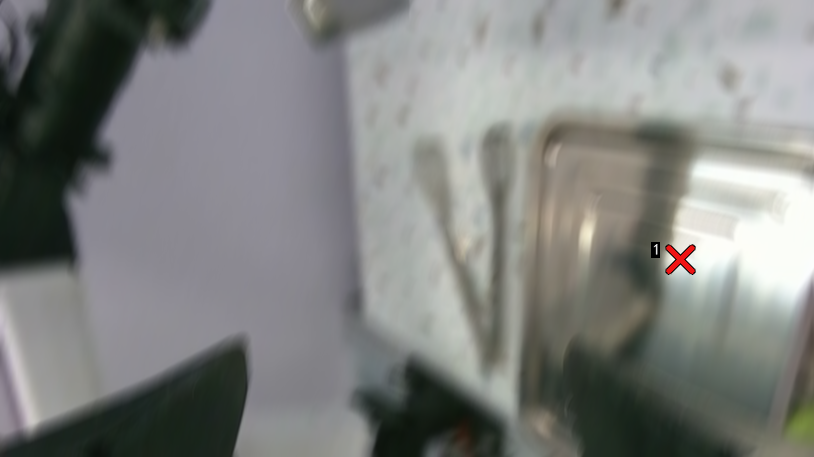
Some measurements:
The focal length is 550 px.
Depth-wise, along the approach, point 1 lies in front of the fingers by 7.9 inches.
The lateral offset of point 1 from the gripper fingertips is 8.2 inches right.
